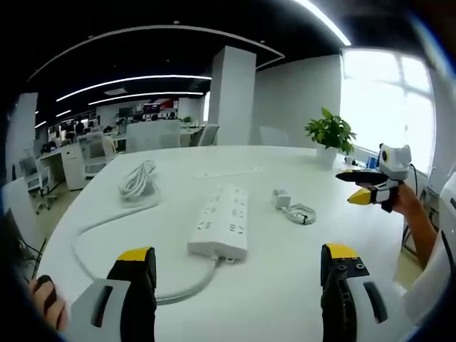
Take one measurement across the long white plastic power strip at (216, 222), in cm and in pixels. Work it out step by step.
True size ≈ 8.7 cm
Endpoints: (197, 222), (247, 224)
Size in pixels = √((247 − 197)² + (224 − 222)²) = 50 px
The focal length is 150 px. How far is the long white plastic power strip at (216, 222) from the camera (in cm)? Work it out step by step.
Distance = focal length × true size ÷ size in pixels = 150 × 8.7 ÷ 50 = 26.1 cm
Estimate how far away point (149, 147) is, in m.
1.022
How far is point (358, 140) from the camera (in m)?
1.560
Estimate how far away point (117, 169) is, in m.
0.536
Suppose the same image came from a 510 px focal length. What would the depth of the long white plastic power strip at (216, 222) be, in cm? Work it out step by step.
Distance = focal length × true size ÷ size in pixels = 510 × 8.7 ÷ 50 = 88.7 cm
